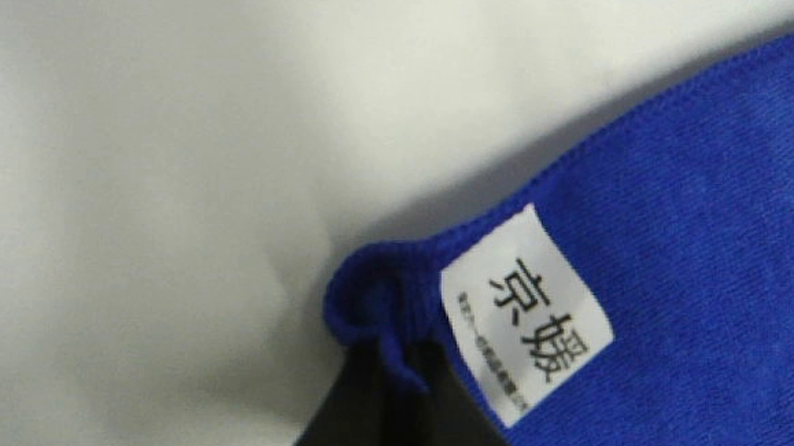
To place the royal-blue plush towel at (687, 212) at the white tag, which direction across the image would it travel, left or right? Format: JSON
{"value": "left"}
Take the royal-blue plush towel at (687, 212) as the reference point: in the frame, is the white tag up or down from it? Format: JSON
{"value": "down"}
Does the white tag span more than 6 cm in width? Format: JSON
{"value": false}
